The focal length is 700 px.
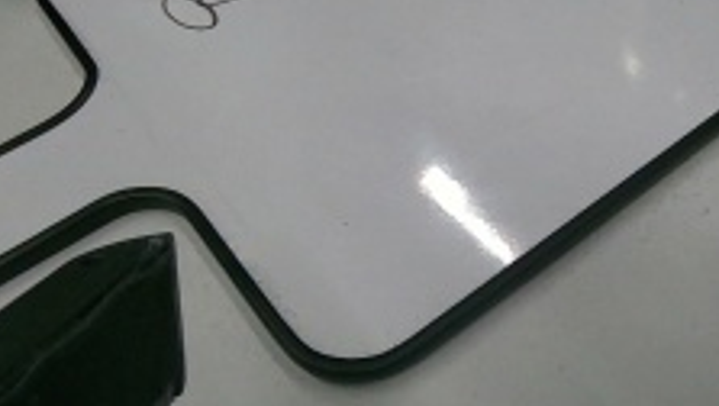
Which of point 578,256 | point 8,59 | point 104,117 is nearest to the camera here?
point 578,256

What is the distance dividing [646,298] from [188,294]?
10.2 centimetres

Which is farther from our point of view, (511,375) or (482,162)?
(482,162)

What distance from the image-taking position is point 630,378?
5.27 inches

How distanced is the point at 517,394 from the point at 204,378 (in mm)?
65

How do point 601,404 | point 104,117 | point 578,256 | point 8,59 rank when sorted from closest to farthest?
point 601,404 → point 578,256 → point 104,117 → point 8,59

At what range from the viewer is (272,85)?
202 mm

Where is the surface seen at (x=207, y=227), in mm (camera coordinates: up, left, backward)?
(-6, 36, -173)

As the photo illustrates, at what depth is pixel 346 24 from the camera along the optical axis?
8.43 inches

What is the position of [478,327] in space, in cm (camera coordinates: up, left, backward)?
(-2.6, -2.6, -14.7)

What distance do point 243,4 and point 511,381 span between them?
0.151 meters

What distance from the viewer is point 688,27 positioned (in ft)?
0.614

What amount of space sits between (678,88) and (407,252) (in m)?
0.084

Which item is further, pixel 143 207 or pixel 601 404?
pixel 143 207

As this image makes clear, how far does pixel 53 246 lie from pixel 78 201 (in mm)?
14

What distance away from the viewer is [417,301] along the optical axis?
0.493 feet

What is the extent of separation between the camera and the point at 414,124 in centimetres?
18.4

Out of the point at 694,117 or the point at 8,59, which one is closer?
the point at 694,117

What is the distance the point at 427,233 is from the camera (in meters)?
0.161

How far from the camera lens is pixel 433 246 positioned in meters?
0.159

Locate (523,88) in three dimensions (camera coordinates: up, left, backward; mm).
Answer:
(31, -44, -184)

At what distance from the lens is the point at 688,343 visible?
0.136 meters
